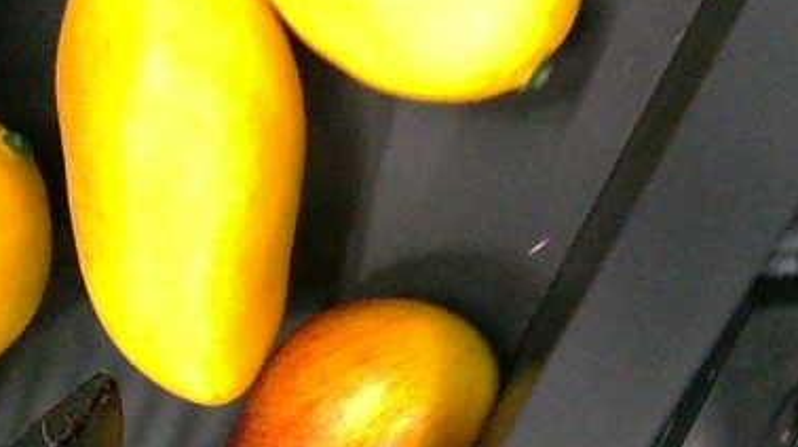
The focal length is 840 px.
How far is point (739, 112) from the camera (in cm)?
15.8
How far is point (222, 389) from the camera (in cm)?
21.4
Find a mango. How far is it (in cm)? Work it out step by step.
Location: (182, 150)
Edge pixels: (66, 170), (304, 150)
Size in the image = √((304 - 66)² + (170 - 150)²) = 239 px
True size ≈ 6.0 cm
Depth = focal length × true size / size in the image = 840 × 6.0 / 239 = 21.1 cm
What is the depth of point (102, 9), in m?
0.195
